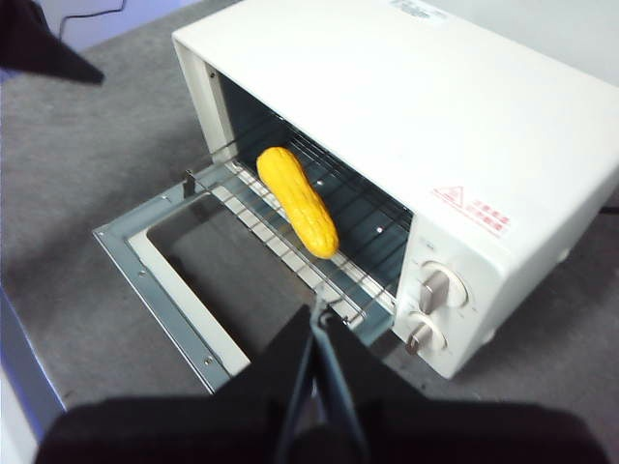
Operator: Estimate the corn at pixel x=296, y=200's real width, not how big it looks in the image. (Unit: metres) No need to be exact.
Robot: The corn at pixel x=296, y=200: about 0.04 m.
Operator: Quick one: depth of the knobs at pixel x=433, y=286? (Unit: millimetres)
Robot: It's roughly 279 mm from the lens.
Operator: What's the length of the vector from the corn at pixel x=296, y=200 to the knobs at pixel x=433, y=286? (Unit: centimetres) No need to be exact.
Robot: roughly 16 cm
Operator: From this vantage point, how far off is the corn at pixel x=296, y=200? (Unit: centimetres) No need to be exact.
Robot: 40 cm, roughly.
